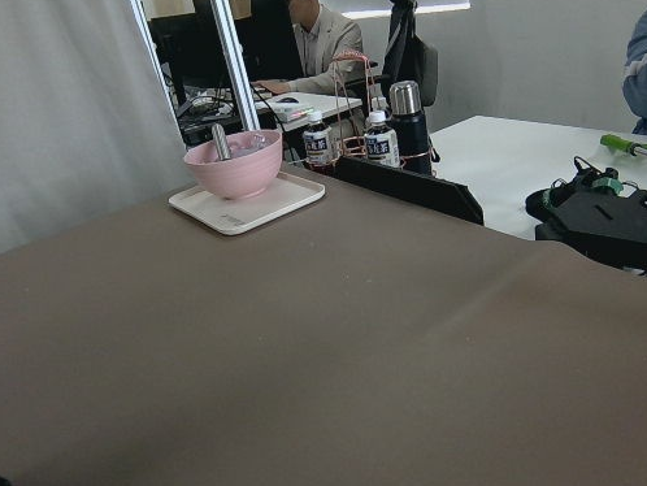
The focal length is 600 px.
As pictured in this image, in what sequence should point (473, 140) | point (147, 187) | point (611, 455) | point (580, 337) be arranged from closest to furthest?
point (611, 455), point (580, 337), point (473, 140), point (147, 187)

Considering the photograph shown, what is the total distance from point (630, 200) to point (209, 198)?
2.571 ft

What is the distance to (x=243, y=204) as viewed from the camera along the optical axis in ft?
3.80

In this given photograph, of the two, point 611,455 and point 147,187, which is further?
point 147,187

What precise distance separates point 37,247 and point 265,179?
18.26 inches

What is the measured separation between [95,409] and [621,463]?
52.6 centimetres

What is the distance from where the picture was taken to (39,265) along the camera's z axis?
1.10 m

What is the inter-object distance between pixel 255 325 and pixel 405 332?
196mm

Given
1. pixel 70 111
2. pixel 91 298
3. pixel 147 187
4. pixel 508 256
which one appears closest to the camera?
pixel 508 256

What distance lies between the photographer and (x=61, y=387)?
0.72 metres

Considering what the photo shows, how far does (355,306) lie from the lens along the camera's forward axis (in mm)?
750

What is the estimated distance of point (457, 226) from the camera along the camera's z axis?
88.9cm

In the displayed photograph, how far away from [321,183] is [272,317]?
476mm

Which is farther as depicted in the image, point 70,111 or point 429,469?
point 70,111

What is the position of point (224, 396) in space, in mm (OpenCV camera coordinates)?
(-105, 163, 641)

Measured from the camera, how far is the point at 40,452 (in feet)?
2.04

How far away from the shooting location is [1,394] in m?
0.74

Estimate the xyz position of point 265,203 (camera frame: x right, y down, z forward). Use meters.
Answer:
(-0.109, -0.075, 1.142)

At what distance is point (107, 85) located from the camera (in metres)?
1.79

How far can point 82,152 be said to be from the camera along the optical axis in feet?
5.88

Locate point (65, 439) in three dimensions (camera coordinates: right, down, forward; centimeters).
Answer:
(-26.7, 20.4, 63.2)

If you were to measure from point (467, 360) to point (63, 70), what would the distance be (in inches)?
60.93

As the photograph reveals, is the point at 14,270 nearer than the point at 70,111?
Yes
